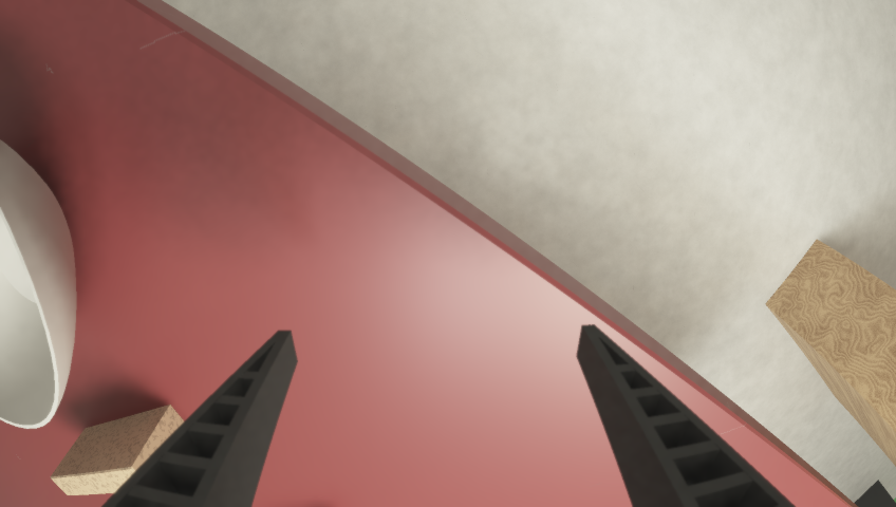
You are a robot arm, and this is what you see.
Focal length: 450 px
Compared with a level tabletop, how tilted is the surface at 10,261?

0°.

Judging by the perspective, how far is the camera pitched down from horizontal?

67°.

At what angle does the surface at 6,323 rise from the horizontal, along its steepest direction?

50°.

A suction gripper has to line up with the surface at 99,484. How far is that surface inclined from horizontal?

0°.

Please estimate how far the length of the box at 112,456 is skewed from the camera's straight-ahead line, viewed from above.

72°.

